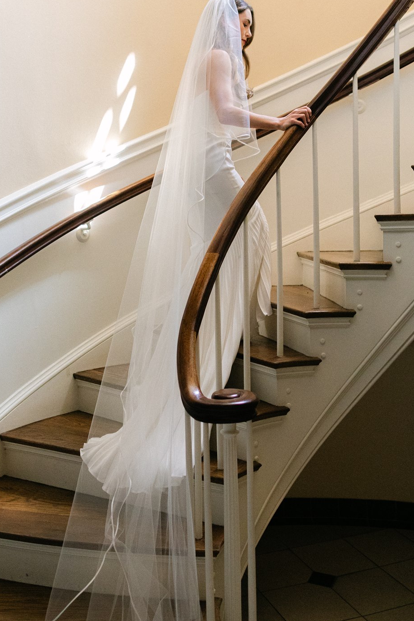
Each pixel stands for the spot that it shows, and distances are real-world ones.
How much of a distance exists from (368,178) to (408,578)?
200cm

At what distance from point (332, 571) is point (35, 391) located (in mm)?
1679

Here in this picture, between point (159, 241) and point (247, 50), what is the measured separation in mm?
1813

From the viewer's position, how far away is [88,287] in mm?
3044

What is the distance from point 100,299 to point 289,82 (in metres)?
1.64

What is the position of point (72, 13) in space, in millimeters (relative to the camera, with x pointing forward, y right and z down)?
(2829, -621, -1376)

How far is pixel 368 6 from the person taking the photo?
3510mm

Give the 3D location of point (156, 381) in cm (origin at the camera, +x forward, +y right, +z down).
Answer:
(216, -17, 23)

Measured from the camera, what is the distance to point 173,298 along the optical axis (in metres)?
2.15

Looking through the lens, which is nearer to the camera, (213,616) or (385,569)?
(213,616)

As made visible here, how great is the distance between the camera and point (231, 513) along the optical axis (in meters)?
1.77

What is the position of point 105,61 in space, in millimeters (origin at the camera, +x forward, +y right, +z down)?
(3001, -493, -1214)

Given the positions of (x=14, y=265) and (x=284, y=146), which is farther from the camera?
(x=14, y=265)

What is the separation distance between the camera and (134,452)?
2090 mm

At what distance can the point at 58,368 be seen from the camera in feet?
9.58

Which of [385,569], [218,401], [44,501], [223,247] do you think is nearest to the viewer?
[218,401]

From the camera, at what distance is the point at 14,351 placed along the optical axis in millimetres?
2718

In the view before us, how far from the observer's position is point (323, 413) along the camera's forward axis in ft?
8.06

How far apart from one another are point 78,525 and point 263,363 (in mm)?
849

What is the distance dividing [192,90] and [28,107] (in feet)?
2.66

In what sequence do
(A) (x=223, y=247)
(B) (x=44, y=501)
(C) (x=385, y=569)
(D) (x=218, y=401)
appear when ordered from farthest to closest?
(C) (x=385, y=569), (B) (x=44, y=501), (A) (x=223, y=247), (D) (x=218, y=401)

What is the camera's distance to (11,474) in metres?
2.71

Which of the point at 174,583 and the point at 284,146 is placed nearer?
the point at 174,583
